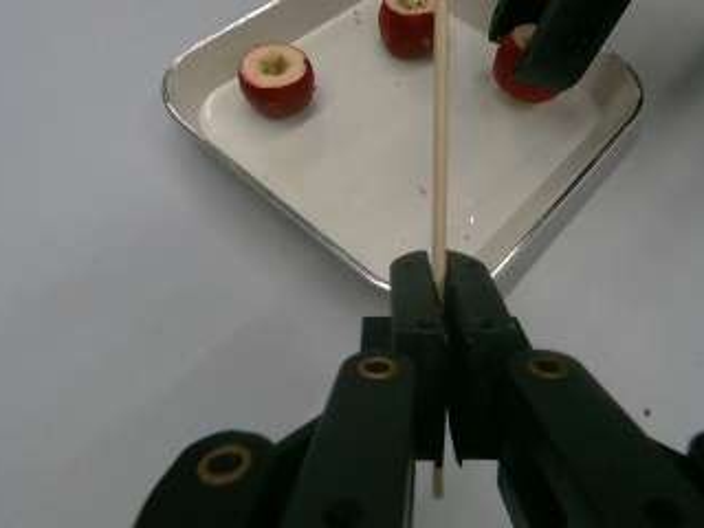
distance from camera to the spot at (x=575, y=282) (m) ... 0.16
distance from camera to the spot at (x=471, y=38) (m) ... 0.22
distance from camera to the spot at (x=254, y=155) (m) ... 0.19
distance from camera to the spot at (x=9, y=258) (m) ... 0.17
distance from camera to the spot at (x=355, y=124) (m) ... 0.19
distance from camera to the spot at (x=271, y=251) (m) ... 0.17
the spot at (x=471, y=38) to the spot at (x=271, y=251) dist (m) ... 0.14
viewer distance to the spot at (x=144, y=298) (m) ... 0.16
